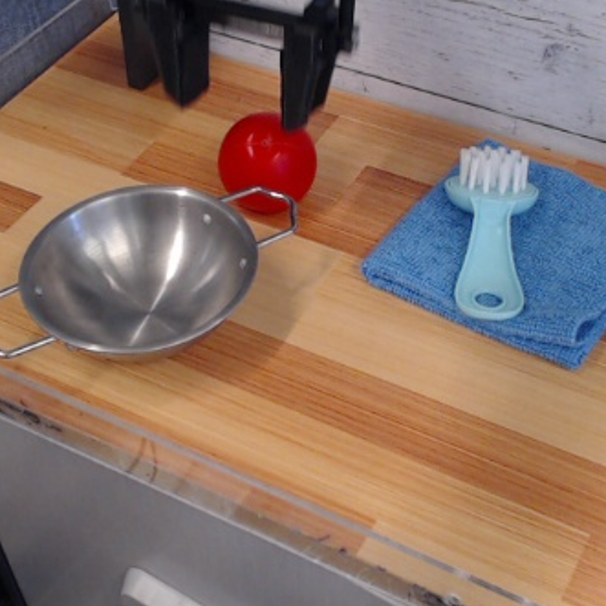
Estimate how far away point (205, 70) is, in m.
0.510
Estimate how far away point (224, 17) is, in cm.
47.1
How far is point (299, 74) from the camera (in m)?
0.462
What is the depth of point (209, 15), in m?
0.473
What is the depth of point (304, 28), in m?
0.450
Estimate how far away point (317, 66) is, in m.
0.459
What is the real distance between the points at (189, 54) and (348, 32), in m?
0.078
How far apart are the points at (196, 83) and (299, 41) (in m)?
0.071
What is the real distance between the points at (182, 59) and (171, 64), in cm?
0.5
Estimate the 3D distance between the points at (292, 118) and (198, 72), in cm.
5.6
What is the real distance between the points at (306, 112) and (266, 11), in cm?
4.5
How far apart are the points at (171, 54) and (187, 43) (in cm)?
1.0
